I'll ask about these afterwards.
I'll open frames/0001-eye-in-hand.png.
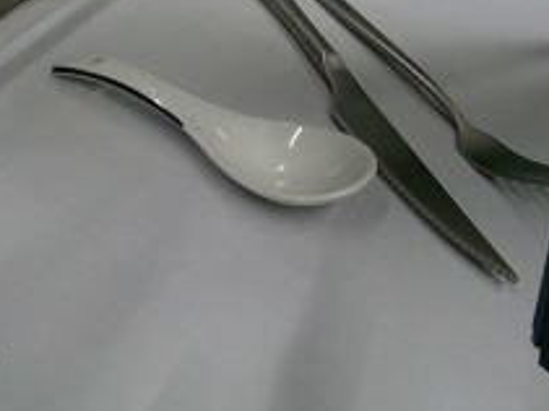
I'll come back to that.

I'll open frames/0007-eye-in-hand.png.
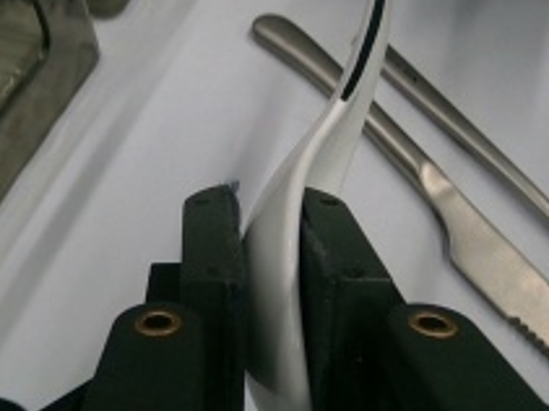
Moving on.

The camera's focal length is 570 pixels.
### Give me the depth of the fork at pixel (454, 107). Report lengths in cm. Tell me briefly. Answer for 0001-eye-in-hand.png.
25.6 cm or so.

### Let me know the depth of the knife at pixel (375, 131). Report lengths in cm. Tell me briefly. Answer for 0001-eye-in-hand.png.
Approximately 23.6 cm.

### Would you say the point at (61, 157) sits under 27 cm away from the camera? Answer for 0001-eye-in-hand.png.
Yep

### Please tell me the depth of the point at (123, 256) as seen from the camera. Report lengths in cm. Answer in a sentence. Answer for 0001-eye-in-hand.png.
It's 17.4 cm away.

